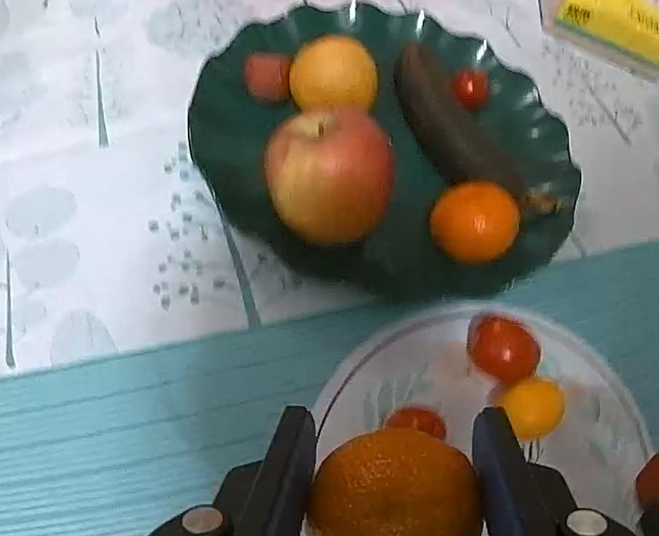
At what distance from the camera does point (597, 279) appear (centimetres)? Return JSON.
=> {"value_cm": 30.1}
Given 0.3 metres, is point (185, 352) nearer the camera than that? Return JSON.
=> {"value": true}
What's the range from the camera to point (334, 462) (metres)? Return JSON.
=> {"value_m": 0.108}
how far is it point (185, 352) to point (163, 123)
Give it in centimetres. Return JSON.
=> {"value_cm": 14.8}
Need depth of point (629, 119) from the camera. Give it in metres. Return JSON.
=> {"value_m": 0.392}
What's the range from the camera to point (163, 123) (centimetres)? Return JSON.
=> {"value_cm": 30.5}
